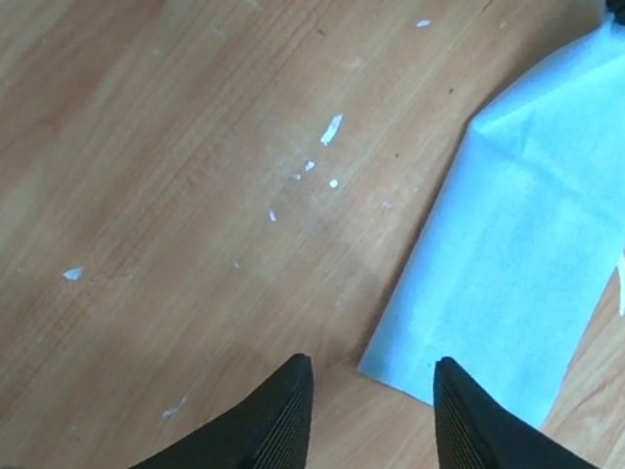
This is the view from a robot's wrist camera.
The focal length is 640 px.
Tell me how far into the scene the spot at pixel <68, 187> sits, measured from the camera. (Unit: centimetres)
~14.6 centimetres

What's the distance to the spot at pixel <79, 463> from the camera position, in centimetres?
~15.0 centimetres

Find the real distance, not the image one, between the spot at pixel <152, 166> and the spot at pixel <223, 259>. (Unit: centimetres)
~2.7 centimetres

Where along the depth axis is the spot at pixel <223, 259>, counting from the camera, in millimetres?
~158 millimetres

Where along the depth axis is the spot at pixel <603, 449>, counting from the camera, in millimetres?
~204 millimetres

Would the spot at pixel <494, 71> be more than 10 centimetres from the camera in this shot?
yep

